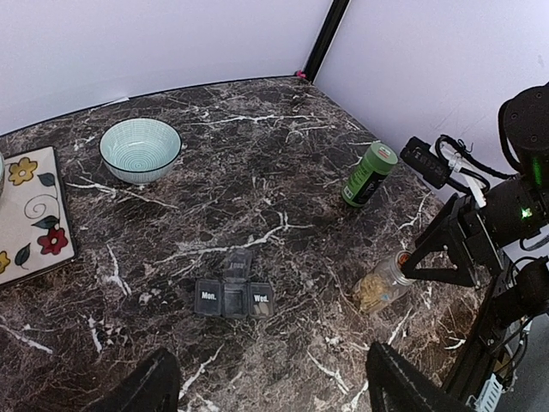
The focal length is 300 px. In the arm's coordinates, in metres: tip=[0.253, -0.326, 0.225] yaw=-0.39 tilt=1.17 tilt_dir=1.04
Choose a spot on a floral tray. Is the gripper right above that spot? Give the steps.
Floral tray: at (37, 244)
Going straight down, the gripper lands at: (208, 399)
Error right in the image ≈ -0.226 m
Error up in the image ≈ 0.130 m
Image right, in the arm's axes = (cos(yaw), sin(yaw)) = (cos(-0.39), sin(-0.39)) = (0.925, -0.380)
Image up, in the arm's axes = (-sin(yaw), cos(yaw)) = (0.380, 0.925)
Move = error right × image right + error up × image up = -0.226 × (0.925, -0.380) + 0.130 × (0.380, 0.925) = (-0.160, 0.206) m
Target = tip + move = (0.253, -0.326) + (-0.160, 0.206) = (0.093, -0.120) m
Length of the move = √((-0.160)² + 0.206²) = 0.261 m
Lined up (within 0.02 m)? 0.261 ≥ 0.02, so no
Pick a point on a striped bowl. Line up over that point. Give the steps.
Striped bowl: at (140, 149)
Going straight down, the gripper lands at: (208, 399)
Error right in the image ≈ -0.137 m
Error up in the image ≈ 0.298 m
Image right, in the arm's axes = (cos(yaw), sin(yaw)) = (cos(-0.39), sin(-0.39)) = (0.925, -0.380)
Image up, in the arm's axes = (-sin(yaw), cos(yaw)) = (0.380, 0.925)
Move = error right × image right + error up × image up = -0.137 × (0.925, -0.380) + 0.298 × (0.380, 0.925) = (-0.013, 0.328) m
Target = tip + move = (0.253, -0.326) + (-0.013, 0.328) = (0.240, 0.002) m
Length of the move = √((-0.013)² + 0.328²) = 0.328 m
Lined up before moving (within 0.02 m)? 0.328 ≥ 0.02, so no
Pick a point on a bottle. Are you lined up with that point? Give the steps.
Bottle: at (383, 285)
Going straight down, the gripper lands at: (208, 399)
Error right in the image ≈ 0.184 m
Error up in the image ≈ 0.122 m
Image right, in the arm's axes = (cos(yaw), sin(yaw)) = (cos(-0.39), sin(-0.39)) = (0.925, -0.380)
Image up, in the arm's axes = (-sin(yaw), cos(yaw)) = (0.380, 0.925)
Move = error right × image right + error up × image up = 0.184 × (0.925, -0.380) + 0.122 × (0.380, 0.925) = (0.217, 0.043) m
Target = tip + move = (0.253, -0.326) + (0.217, 0.043) = (0.470, -0.283) m
Length of the move = √(0.217² + 0.043²) = 0.221 m
Lined up (within 0.02 m)? 0.221 ≥ 0.02, so no
